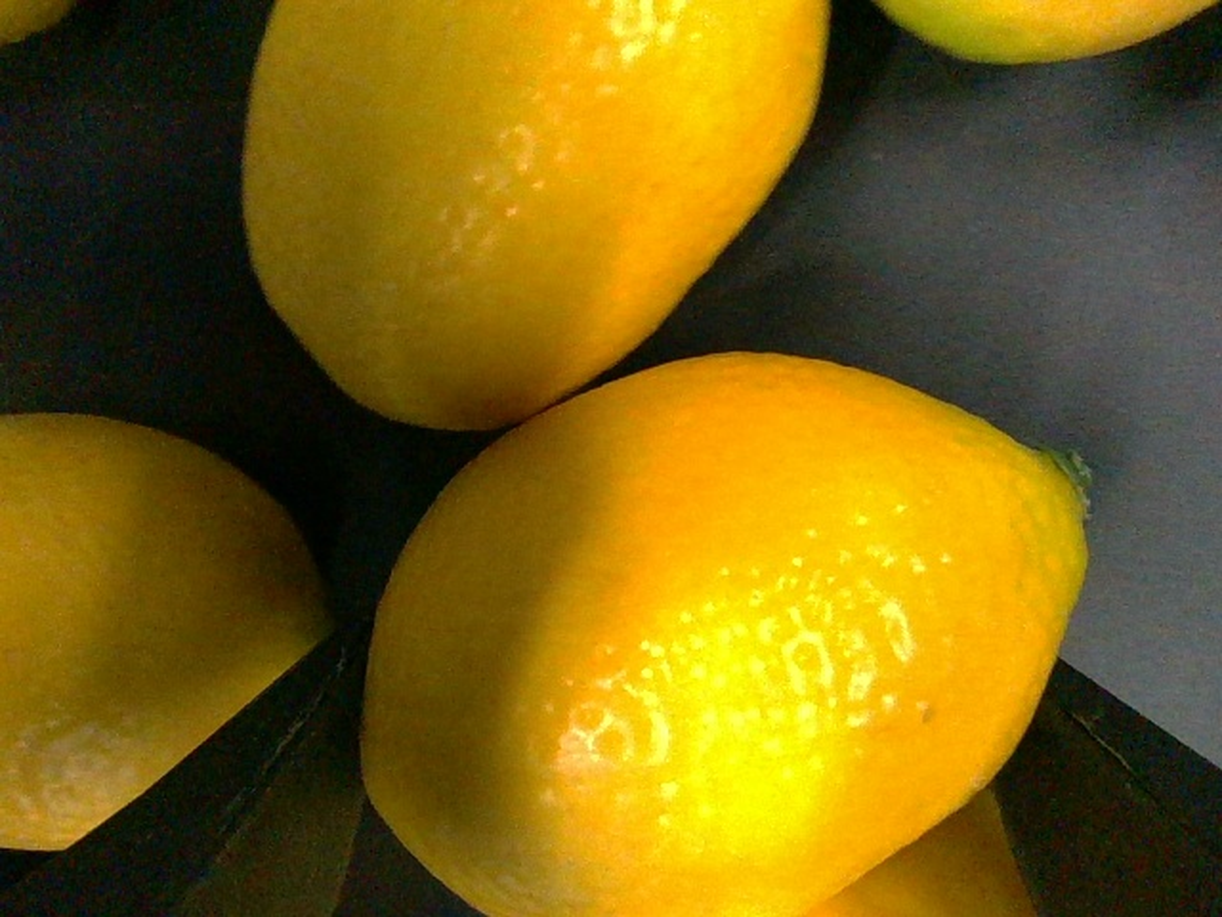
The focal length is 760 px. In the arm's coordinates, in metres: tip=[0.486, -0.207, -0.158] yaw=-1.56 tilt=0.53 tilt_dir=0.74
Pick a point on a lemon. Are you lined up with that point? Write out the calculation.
Lemon: at (766, 574)
Going straight down, the gripper lands at: (671, 638)
Gap right in the picture ≈ 0.017 m
Gap up in the picture ≈ 0.019 m
Picture right, in the arm's axes = (cos(yaw), sin(yaw)) = (cos(-1.56), sin(-1.56)) = (0.011, -1.000)
Picture up, in the arm's axes = (-sin(yaw), cos(yaw)) = (1.000, 0.011)
Move = gap right · picture right + gap up · picture up = 0.017 · (0.011, -1.000) + 0.019 · (1.000, 0.011) = (0.019, -0.017) m
Goal = tip + move = (0.486, -0.207) + (0.019, -0.017) = (0.505, -0.224) m
Distance to move = √(0.019² + (-0.017)²) = 0.025 m
Lined up (within 0.02 m)? 0.025 ≥ 0.02, so no
